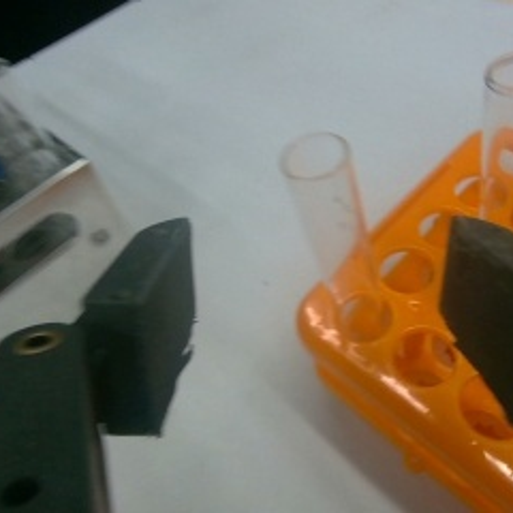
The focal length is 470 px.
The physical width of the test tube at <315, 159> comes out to 1.5 centimeters.
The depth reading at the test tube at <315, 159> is 10.1 centimeters.
